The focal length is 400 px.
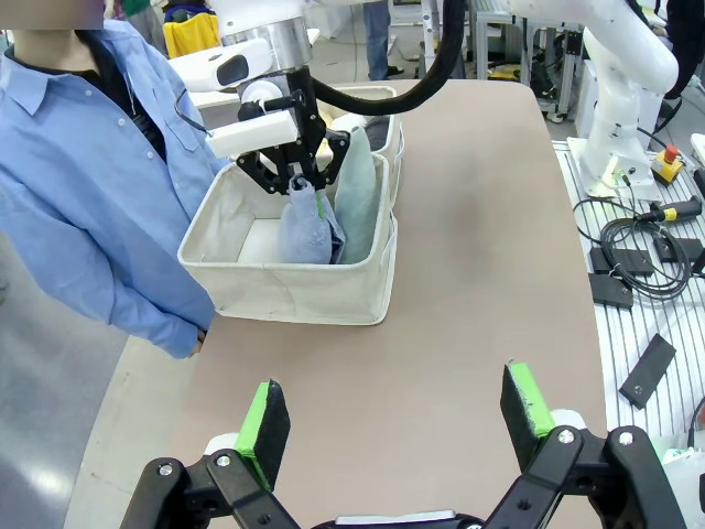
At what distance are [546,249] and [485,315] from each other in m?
0.17

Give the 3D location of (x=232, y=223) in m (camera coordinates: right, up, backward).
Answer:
(-0.205, 0.081, -0.670)

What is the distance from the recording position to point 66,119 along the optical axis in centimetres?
46.3

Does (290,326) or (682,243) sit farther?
(682,243)

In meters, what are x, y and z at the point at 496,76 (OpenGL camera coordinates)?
(0.930, 1.237, -2.238)

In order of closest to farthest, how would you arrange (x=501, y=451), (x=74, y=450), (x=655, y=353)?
(x=501, y=451) → (x=655, y=353) → (x=74, y=450)

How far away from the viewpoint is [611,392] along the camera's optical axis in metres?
0.57

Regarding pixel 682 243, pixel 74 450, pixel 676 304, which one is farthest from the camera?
pixel 74 450

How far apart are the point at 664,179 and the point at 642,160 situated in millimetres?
124

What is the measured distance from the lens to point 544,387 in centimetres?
47.4

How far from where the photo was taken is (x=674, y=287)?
634 mm

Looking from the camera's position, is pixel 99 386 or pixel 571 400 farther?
pixel 99 386

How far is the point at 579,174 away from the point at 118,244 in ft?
3.44

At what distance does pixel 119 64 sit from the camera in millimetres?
537

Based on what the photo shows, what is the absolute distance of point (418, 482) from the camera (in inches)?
17.01

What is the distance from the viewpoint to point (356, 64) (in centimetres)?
311.6

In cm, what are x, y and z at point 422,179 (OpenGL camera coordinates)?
(13.6, 17.3, -74.0)

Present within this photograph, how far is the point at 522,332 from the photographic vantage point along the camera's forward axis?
52.7cm

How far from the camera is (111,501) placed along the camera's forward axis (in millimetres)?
1204

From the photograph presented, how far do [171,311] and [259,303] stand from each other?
0.32 m

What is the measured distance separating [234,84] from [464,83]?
0.83 meters

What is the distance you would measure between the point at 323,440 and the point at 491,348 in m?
0.26
